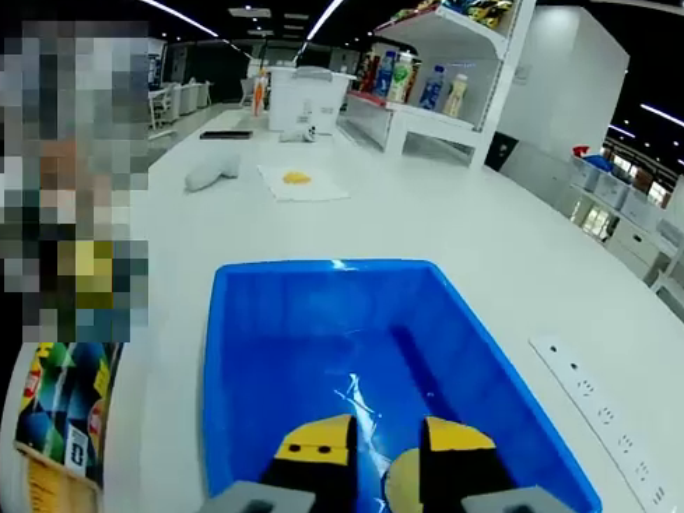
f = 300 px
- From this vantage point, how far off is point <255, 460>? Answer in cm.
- 14.9 cm.
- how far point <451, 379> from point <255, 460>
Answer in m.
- They're about 0.149 m apart.
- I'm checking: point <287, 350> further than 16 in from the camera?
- No
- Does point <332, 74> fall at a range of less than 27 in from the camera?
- No
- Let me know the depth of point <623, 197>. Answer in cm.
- 141.4 cm from the camera.
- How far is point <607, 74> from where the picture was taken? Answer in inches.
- The depth is 64.2 in.
